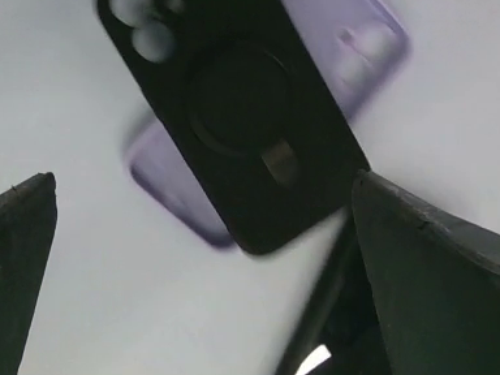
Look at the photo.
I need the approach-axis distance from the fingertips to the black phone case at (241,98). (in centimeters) The gripper's remaining advance to be level with the black phone case at (241,98) is 7.5 centimeters.
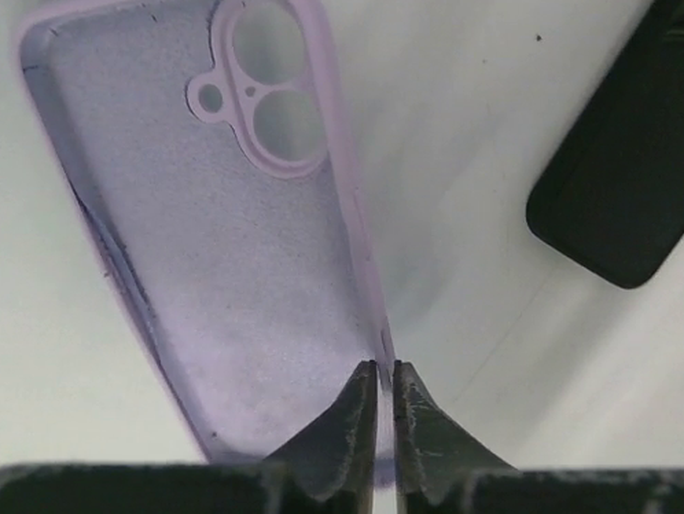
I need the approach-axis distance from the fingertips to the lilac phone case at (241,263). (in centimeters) The gripper's remaining advance to be level with the lilac phone case at (241,263) is 3.7 centimeters.
